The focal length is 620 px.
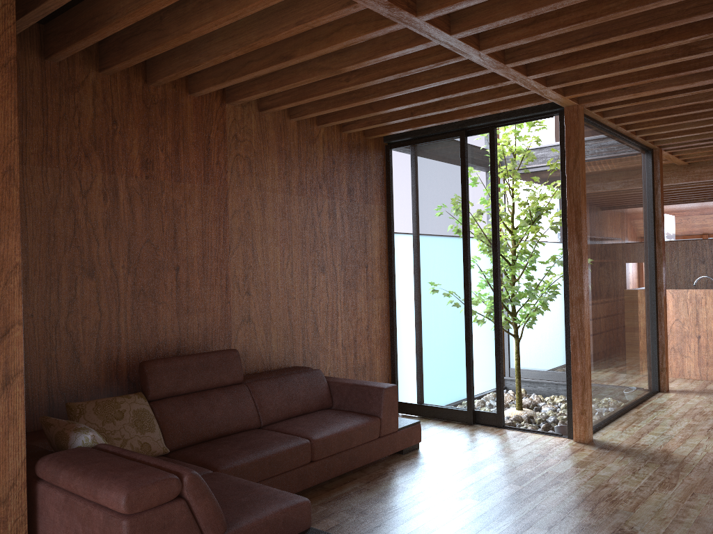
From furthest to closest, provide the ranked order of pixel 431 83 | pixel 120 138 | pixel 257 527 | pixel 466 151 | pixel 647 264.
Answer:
pixel 647 264, pixel 466 151, pixel 431 83, pixel 120 138, pixel 257 527

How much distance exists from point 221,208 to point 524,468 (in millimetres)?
2438

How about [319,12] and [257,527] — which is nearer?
[257,527]

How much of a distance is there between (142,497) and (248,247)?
2.32 m

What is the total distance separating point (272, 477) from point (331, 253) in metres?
1.96

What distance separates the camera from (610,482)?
11.1 feet

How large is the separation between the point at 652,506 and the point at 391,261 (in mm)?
2761

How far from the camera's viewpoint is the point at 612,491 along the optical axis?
10.7ft

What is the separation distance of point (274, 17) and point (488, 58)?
3.70 feet

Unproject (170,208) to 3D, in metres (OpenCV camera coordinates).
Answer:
(-1.14, -0.36, 3.60)

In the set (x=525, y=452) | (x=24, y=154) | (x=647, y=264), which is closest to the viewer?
(x=24, y=154)

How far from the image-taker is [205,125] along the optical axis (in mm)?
3802

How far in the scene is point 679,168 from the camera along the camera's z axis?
22.4 feet

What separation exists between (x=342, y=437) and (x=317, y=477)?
267 millimetres

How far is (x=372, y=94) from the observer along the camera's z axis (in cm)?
390

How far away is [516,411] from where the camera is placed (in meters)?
5.60

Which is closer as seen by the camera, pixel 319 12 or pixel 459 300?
pixel 319 12

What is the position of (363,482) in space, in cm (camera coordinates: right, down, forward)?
(-2, 121, 351)

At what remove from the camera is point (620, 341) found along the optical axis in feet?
16.4

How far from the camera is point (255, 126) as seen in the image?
162 inches

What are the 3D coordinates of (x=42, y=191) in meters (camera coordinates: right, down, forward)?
(-1.60, -0.39, 3.04)

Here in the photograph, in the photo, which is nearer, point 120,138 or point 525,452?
point 120,138

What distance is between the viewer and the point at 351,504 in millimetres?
3178
